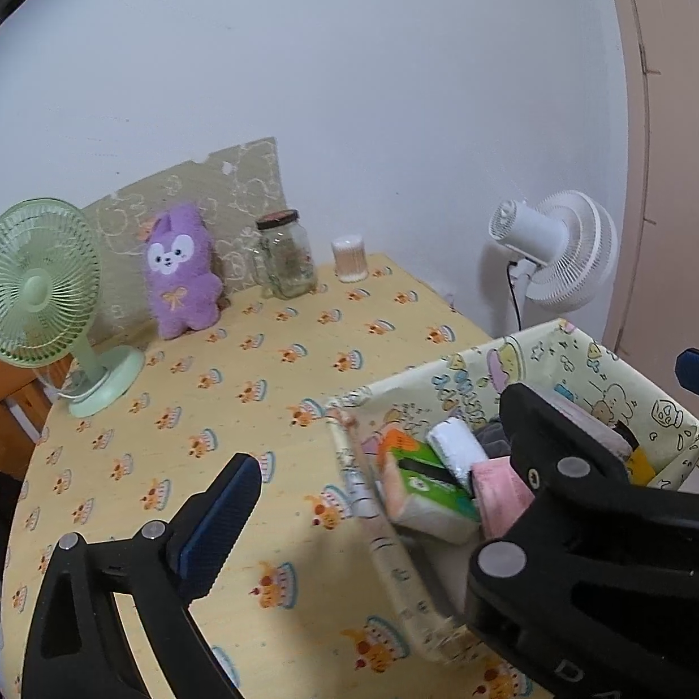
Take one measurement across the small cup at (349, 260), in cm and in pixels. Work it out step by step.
Real size ≈ 8.2 cm
Endpoints: (346, 235), (353, 281)
Size in the image = √((353 − 346)² + (281 − 235)²) = 47 px
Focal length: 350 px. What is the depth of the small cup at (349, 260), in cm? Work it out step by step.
Distance from the camera = focal length × real size / size in the image = 350 × 8.2 / 47 = 61.1 cm
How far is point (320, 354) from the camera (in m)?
0.425
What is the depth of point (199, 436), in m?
0.327
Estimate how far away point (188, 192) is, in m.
0.494
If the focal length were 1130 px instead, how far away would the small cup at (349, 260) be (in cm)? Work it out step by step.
Distance from the camera = focal length × real size / size in the image = 1130 × 8.2 / 47 = 197.1 cm
